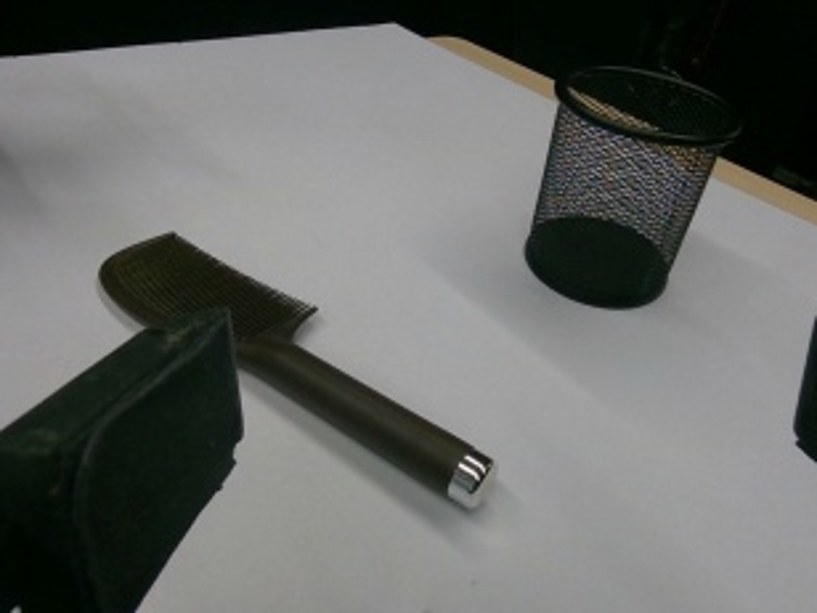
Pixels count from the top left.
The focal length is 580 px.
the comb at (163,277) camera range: 27.5 centimeters
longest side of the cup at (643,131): 12.5 centimeters
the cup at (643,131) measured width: 7.4 centimeters
